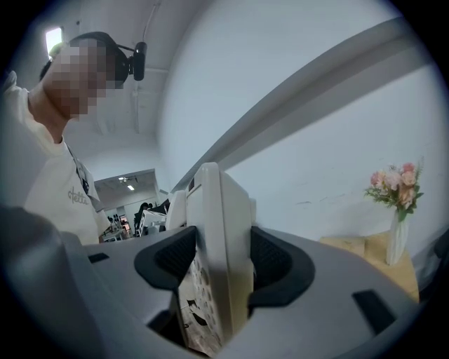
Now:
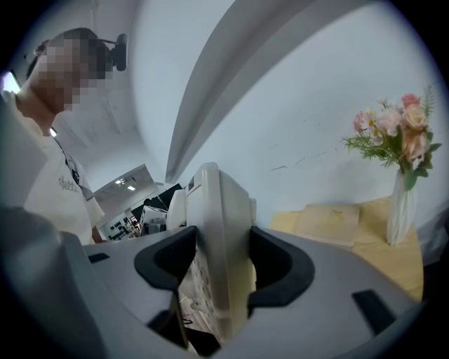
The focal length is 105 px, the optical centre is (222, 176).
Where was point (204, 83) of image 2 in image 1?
[256, 118]
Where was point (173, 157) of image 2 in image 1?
[192, 172]
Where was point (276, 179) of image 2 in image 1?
[298, 212]
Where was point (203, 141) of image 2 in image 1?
[232, 166]
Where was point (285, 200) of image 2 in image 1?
[301, 231]
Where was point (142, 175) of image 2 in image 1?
[146, 178]
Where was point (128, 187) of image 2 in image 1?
[128, 186]
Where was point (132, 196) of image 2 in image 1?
[129, 196]
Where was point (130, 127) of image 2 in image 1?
[150, 131]
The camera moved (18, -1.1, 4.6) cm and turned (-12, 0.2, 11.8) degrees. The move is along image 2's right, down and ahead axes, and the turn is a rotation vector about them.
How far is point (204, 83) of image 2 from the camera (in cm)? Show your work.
Same point in image 1: (256, 118)
Lens distortion: too large to triangulate
Depth ≈ 38.2 cm
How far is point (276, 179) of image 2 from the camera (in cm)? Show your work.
Same point in image 1: (298, 212)
Lens distortion: too large to triangulate
Depth ≈ 47.9 cm
